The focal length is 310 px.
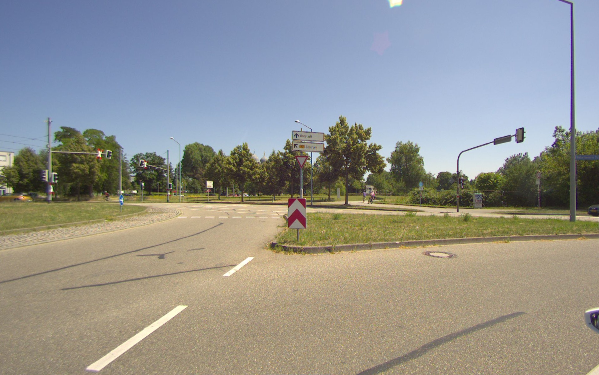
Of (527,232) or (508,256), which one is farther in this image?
(527,232)

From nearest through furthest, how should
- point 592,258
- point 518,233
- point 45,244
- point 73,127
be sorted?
1. point 592,258
2. point 45,244
3. point 518,233
4. point 73,127

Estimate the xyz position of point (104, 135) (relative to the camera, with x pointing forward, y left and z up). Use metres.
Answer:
(62.78, 40.35, 10.67)

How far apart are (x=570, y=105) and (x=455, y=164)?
49.8 feet

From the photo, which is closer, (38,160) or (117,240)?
(117,240)

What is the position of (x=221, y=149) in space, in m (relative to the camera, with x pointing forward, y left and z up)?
(61.88, 16.25, 7.77)

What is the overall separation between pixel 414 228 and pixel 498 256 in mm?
3075

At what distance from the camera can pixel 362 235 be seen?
8.51 meters

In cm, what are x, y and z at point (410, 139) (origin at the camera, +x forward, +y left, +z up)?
(6061, -2143, 942)

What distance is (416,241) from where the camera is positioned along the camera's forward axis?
852cm

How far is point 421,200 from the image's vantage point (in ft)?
135

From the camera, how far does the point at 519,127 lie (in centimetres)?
2166

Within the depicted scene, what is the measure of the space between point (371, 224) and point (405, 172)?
172 feet

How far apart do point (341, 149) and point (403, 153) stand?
102 ft

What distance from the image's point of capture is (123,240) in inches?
333

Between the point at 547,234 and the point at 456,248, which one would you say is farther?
the point at 547,234

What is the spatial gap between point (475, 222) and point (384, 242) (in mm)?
6284

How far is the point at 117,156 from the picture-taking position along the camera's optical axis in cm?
6114

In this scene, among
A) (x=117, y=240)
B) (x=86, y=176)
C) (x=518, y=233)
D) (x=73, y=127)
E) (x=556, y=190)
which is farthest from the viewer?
(x=73, y=127)

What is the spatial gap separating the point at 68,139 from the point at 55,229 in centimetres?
5840

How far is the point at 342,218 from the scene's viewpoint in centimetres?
1346

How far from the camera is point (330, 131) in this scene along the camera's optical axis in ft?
118

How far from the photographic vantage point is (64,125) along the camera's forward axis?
57.1m
